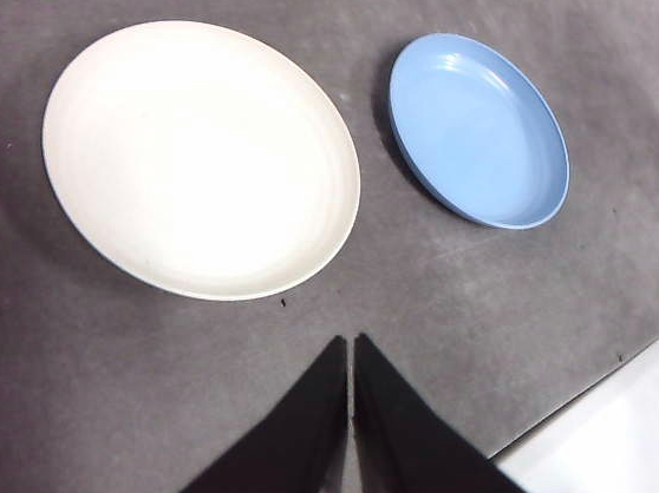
Give the straight-line distance between the white plate at pixel x=202, y=162 and the tool tip. Measure in centimeters. Use a full sentence.
Answer: The gap between the jaw tips and the white plate at pixel x=202, y=162 is about 26.8 cm.
Which side of the fingers is the blue plate at pixel x=477, y=132 on, and how far over, in centimeters? Use a full sentence.
Answer: Compared with the fingertips, the blue plate at pixel x=477, y=132 sits off to the side by 11.9 cm right.
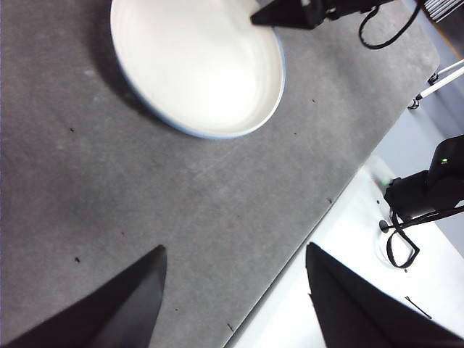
Give the straight-line distance between the white plate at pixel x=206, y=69 and the tool tip. Measure in centimeters. Use a full sentence.
Answer: The gap between the jaw tips and the white plate is about 32.1 cm.
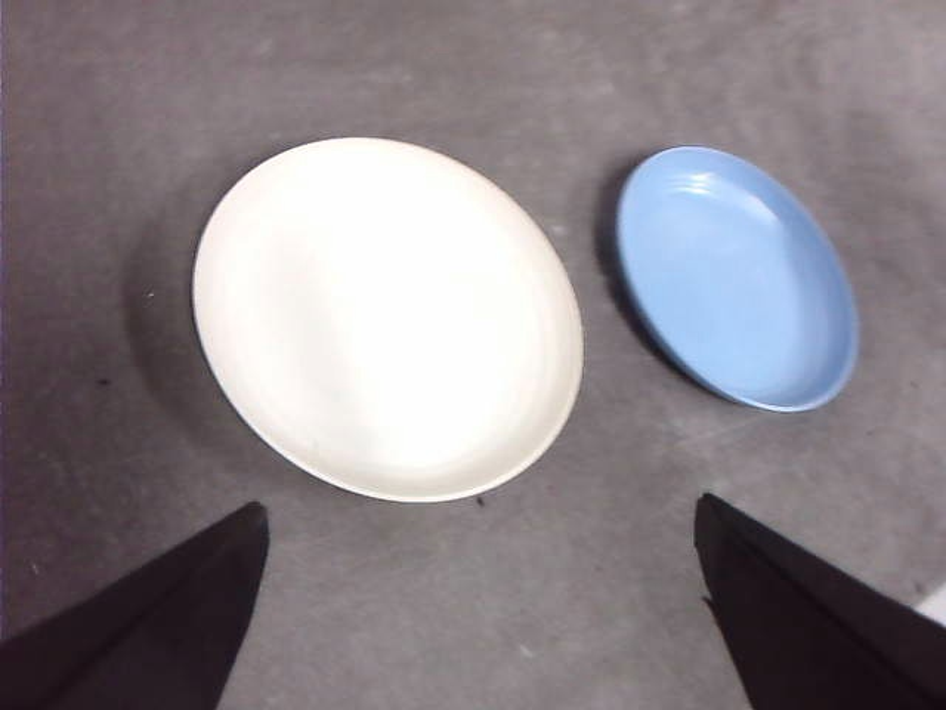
Give the straight-line distance between the white plate at pixel x=386, y=309 and the tool tip. Measure in centimeters. Use a full sentence.
Answer: The gap between the jaw tips and the white plate at pixel x=386, y=309 is about 25.1 cm.
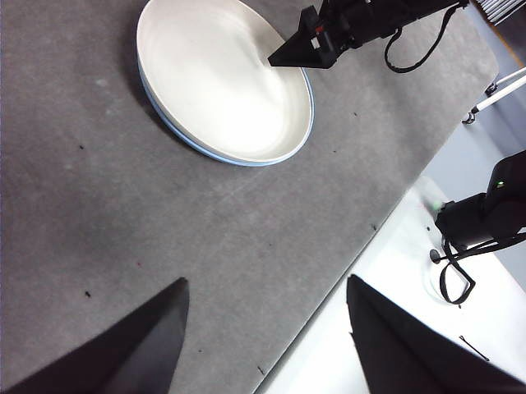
Give the straight-line distance between the white plate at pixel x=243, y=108 and the tool tip. Measure in centimeters. Use a full sentence.
Answer: The gap between the jaw tips and the white plate is about 32.0 cm.
